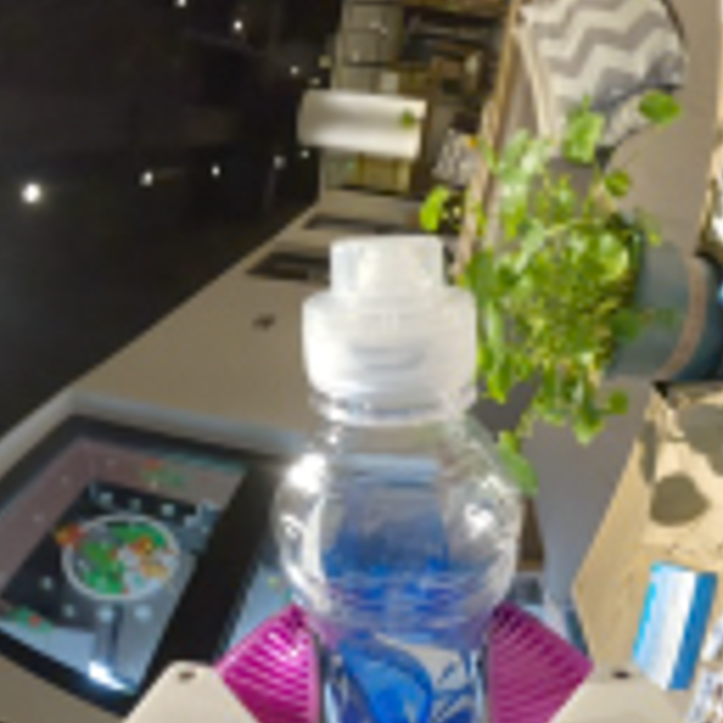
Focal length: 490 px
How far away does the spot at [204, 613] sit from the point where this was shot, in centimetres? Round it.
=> roughly 114 centimetres
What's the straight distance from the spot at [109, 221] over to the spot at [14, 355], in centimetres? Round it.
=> roughly 101 centimetres
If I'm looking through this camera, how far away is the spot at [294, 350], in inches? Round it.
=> roughly 102 inches
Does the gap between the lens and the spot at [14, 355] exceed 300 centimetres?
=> no
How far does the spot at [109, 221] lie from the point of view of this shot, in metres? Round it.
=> roughly 2.57 metres
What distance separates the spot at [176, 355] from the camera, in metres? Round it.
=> roughly 2.41 metres
